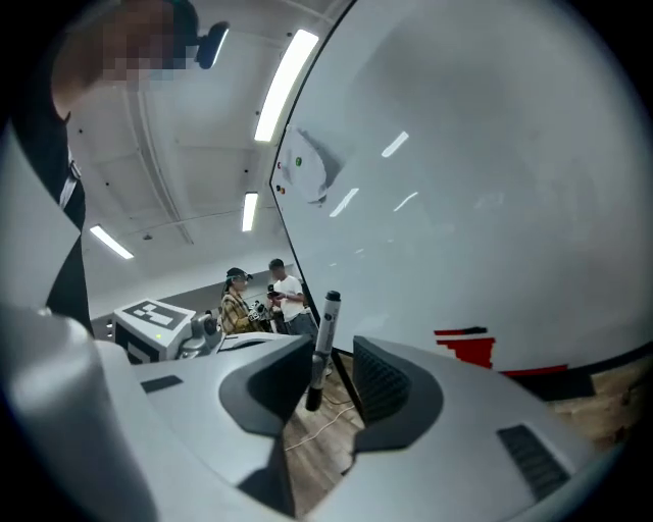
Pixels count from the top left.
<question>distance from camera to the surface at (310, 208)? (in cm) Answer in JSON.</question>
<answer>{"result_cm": 49.8}</answer>
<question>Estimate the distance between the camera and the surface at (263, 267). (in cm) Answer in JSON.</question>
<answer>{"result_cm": 389.0}</answer>
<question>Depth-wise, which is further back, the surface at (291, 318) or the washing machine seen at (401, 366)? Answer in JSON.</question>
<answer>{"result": null}</answer>
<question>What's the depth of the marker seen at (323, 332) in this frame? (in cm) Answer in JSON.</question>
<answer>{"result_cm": 10.0}</answer>
